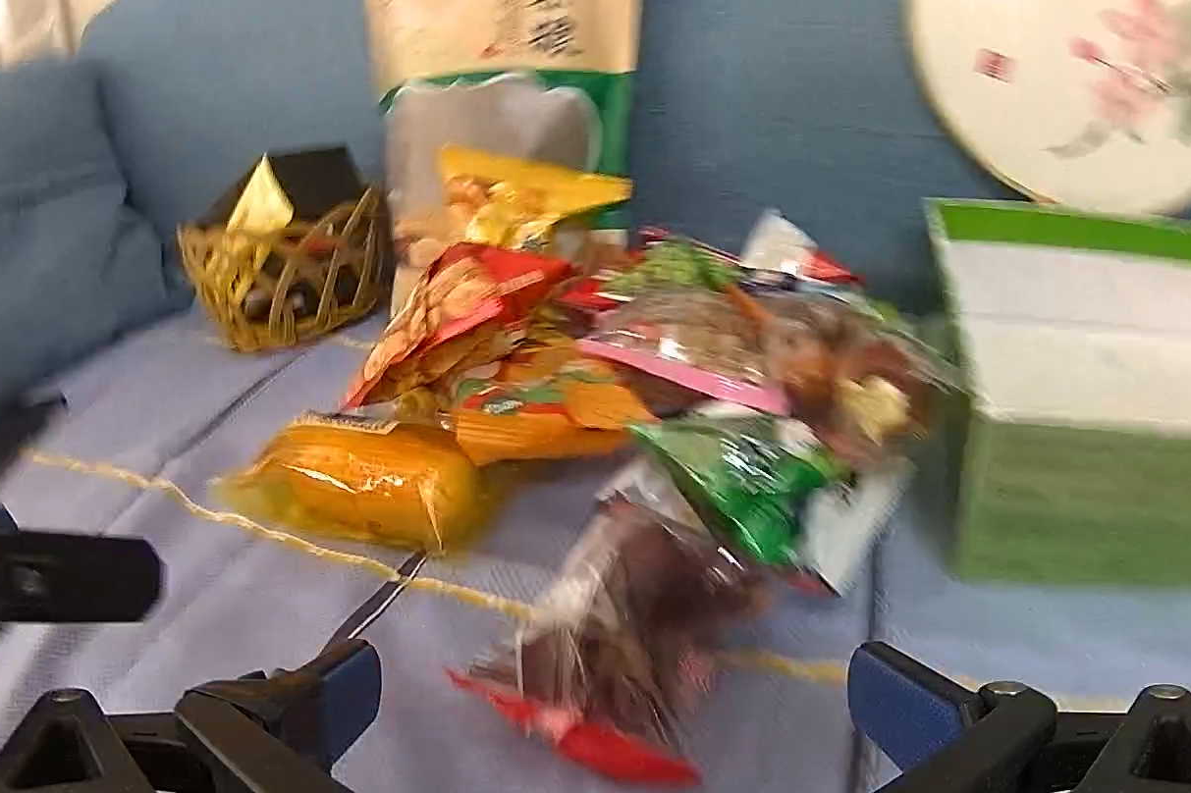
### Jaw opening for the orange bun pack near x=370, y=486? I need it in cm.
Around 4.3 centimetres.

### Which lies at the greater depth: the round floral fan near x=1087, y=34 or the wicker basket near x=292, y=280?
The wicker basket.

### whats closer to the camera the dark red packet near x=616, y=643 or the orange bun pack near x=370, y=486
The dark red packet.

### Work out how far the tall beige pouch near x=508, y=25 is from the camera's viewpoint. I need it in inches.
Around 13.2 inches.

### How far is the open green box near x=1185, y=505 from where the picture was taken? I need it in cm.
Around 17.2 centimetres.

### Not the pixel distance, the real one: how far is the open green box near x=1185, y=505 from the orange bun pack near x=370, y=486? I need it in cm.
Around 26.3 centimetres.

